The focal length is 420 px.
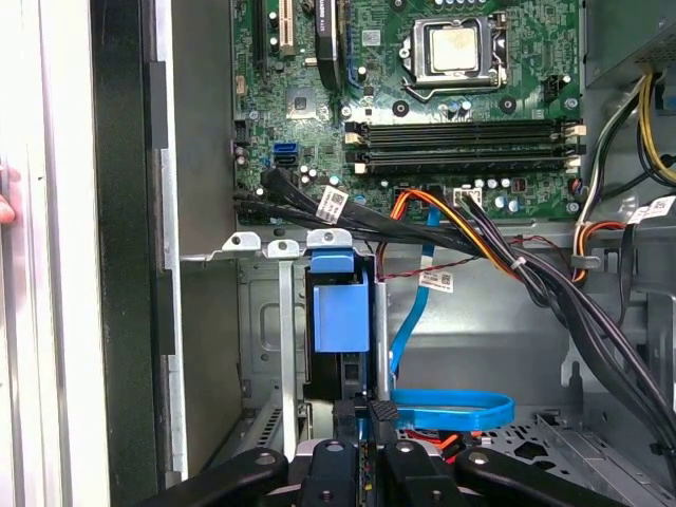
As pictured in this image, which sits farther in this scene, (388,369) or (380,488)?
(388,369)

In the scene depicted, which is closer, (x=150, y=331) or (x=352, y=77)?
(x=150, y=331)

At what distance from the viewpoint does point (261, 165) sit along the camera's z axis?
0.993ft

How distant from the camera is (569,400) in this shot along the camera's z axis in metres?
0.312

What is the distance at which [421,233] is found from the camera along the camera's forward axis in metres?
0.244

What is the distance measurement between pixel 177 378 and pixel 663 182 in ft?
0.992

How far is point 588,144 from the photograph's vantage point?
0.979ft

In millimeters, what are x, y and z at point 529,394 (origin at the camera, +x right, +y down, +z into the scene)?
(147, 102, 315)

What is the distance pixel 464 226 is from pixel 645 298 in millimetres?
160

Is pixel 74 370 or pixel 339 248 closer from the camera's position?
pixel 339 248

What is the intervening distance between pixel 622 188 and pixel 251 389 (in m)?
0.310

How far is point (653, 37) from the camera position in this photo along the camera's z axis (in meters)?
0.232

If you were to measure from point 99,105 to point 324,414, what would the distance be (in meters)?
0.144

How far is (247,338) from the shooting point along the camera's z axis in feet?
1.048

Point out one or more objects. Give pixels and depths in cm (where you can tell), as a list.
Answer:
- disk (340, 318): 16.3 cm
- drive cage (265, 318): 31.9 cm
- blue flat cable (444, 406)

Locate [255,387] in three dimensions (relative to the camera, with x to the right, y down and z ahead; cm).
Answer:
(-6.2, 9.8, 32.0)

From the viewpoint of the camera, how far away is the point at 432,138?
0.291 metres

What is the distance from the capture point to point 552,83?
0.283 m
